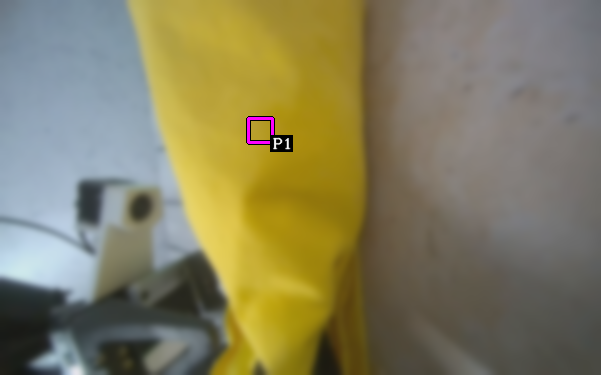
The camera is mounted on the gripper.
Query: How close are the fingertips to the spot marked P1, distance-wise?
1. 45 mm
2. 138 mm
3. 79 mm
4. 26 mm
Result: 3
